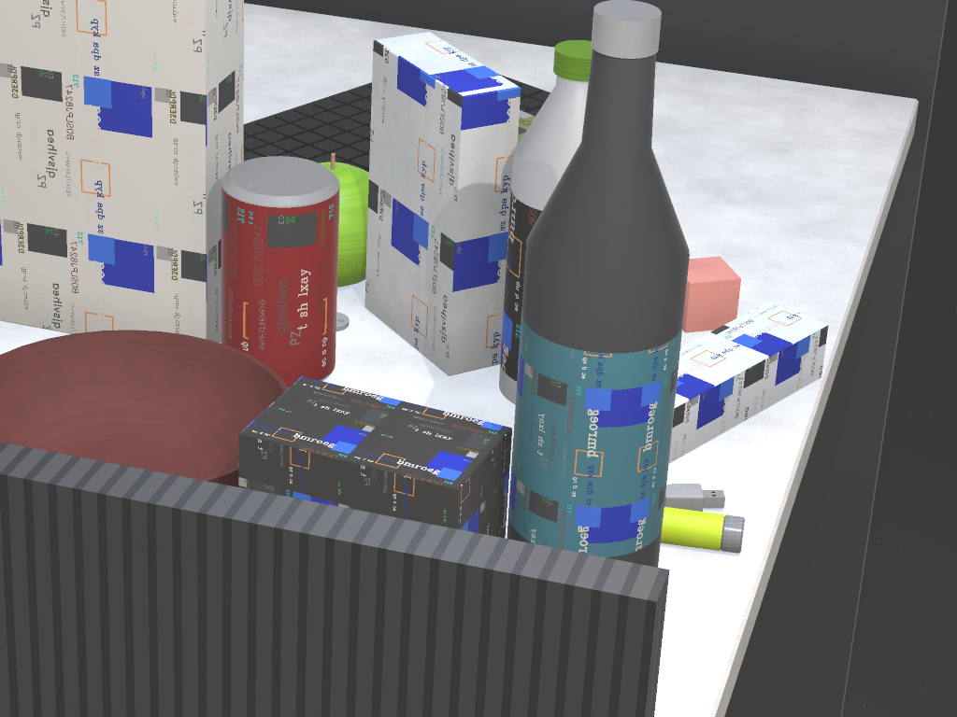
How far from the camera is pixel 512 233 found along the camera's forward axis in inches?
51.28

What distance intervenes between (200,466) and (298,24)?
0.732 meters

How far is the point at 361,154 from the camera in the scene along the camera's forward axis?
1.618 meters

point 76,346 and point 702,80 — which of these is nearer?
point 76,346

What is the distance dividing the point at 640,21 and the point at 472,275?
34.3 cm

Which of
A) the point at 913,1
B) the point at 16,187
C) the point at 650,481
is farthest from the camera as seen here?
the point at 913,1

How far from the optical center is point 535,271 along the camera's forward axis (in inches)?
42.26

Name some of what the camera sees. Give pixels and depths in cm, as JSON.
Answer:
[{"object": "bowl", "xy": [135, 400], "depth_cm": 128.9}, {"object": "bottle", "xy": [602, 320], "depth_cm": 106.2}]

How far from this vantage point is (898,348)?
2.933 m

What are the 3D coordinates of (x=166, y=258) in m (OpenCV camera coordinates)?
(-0.179, -0.058, 1.347)

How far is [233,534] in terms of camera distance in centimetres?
76.8

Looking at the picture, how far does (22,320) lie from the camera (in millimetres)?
1394

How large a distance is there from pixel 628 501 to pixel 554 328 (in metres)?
0.097

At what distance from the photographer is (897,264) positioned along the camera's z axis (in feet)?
6.185

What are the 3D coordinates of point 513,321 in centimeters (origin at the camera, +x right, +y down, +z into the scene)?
(2.0, -2.1, 132.0)

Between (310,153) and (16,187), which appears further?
(310,153)

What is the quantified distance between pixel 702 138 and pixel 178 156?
20.84 inches

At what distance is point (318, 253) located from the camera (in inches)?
51.28
